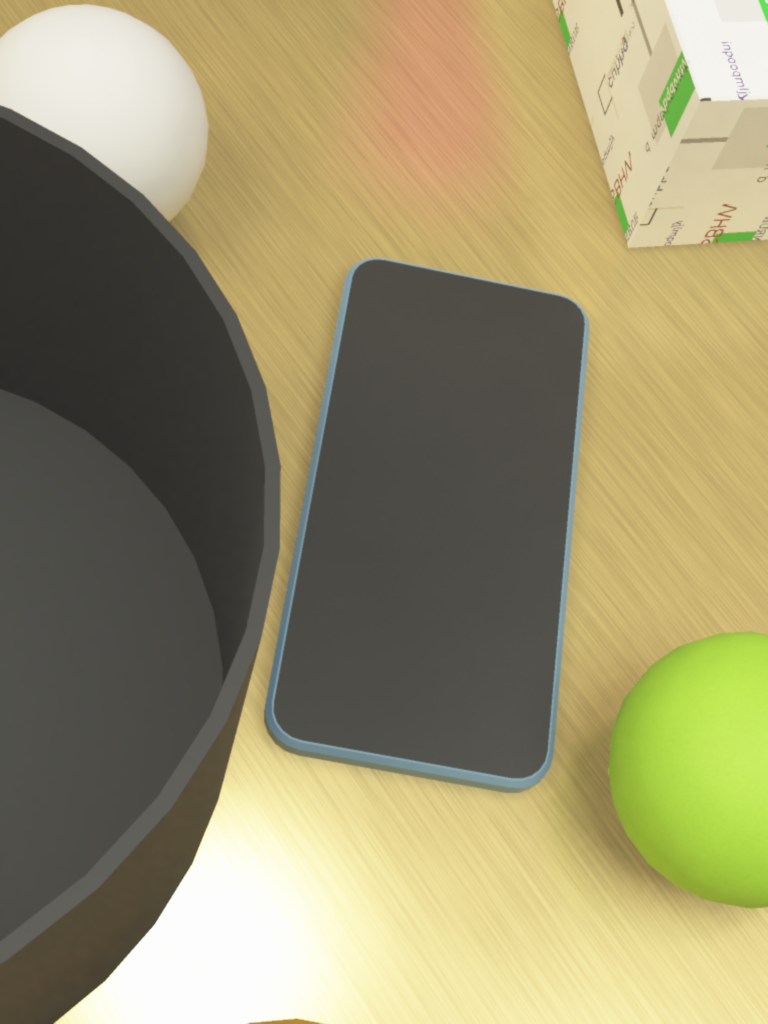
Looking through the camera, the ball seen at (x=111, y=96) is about 368 mm away.
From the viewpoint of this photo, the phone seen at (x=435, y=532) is 387 mm away.
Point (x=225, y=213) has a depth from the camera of 435 mm.
